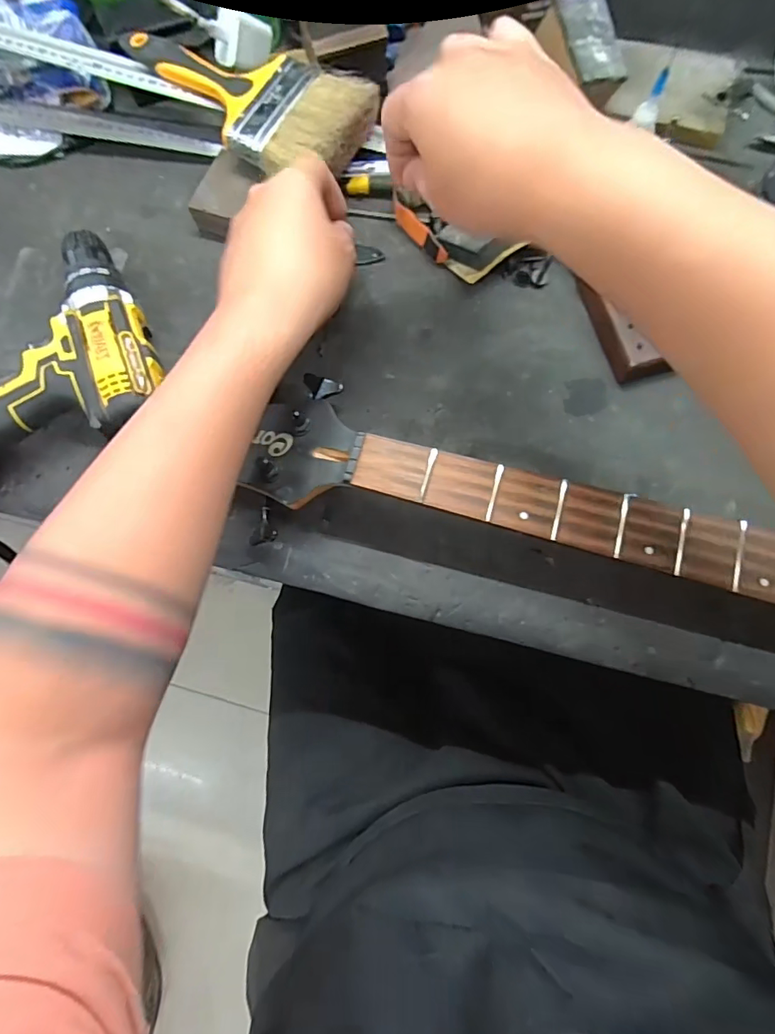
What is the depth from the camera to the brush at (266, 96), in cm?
43.0
